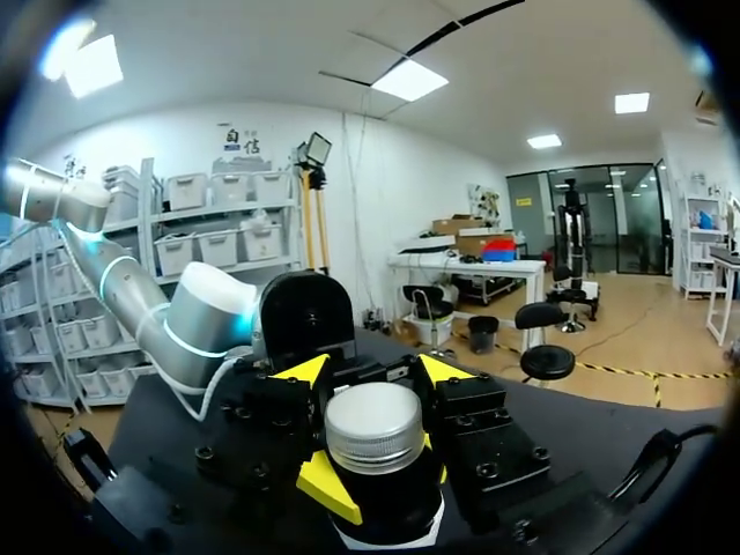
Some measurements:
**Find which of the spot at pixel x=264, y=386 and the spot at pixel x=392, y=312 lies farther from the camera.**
spot at pixel x=392, y=312

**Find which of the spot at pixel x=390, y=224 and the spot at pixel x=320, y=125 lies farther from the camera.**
spot at pixel x=390, y=224

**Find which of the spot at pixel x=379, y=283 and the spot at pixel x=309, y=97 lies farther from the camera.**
spot at pixel x=379, y=283

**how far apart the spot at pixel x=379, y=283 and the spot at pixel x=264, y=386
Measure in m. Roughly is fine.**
2.6

